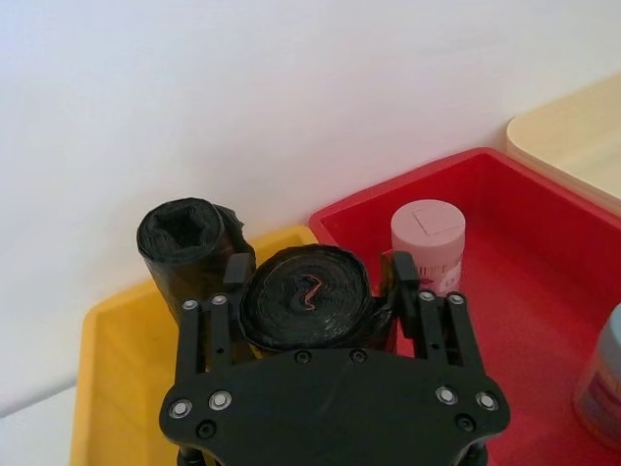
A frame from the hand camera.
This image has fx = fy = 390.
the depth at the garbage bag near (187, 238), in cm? It's roughly 18.0 cm from the lens.
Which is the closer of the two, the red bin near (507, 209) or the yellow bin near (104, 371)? That would be the yellow bin.
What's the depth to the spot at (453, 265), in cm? Looks like 27.2 cm.
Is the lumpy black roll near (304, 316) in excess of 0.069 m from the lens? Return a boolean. True
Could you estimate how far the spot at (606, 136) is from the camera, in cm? Somewhere near 45.2 cm.
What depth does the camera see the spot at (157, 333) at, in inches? Its depth is about 12.4 in.
